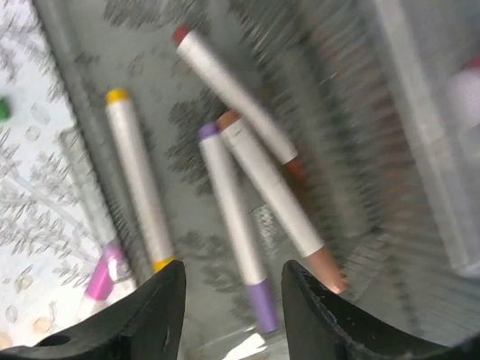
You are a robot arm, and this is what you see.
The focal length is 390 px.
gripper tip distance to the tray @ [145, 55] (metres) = 0.14
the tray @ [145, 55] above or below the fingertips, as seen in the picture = above
